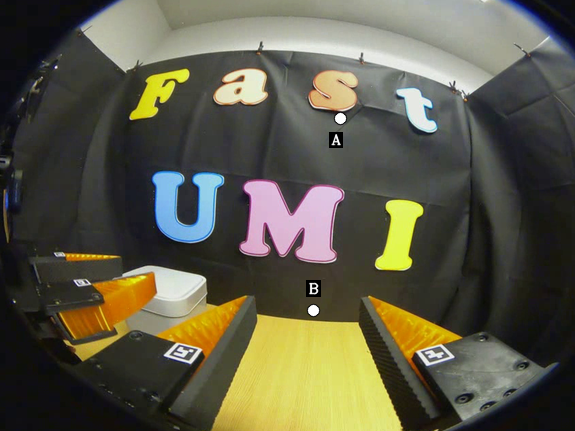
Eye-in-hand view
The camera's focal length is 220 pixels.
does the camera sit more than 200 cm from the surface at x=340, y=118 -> Nope.
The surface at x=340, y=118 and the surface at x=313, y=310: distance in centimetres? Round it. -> 86 cm.
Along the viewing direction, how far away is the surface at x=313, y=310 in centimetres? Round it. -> 80 cm.
